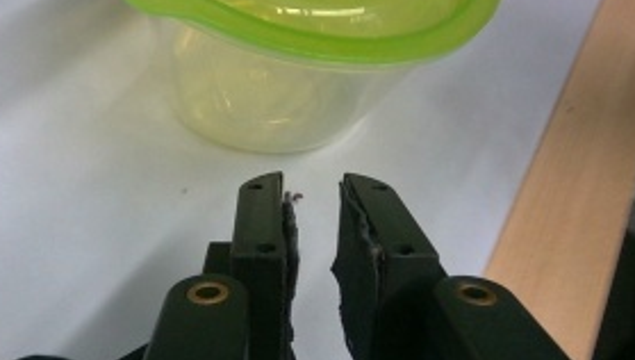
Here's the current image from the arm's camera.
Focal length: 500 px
Question: Identify whichever of the spot at (611, 117) and the tub seen at (297, 30) lies farther from the camera.
Answer: the spot at (611, 117)

Question: Estimate the true distance between the spot at (5, 322) and the tub seen at (297, 30). Report lengths in millimeters.
Answer: 100 millimeters

Question: From the camera, how far is the spot at (99, 110), in millimeters?
Answer: 155 millimeters

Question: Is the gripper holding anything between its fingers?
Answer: No, nothing

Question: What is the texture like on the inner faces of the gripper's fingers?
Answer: Rough and ragged

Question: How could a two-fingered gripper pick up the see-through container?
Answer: Pinch its rim gently

Question: Report the depth value at the spot at (237, 137). Report lengths in millimeters.
Answer: 166 millimeters

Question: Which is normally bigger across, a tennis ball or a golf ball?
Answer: A tennis ball

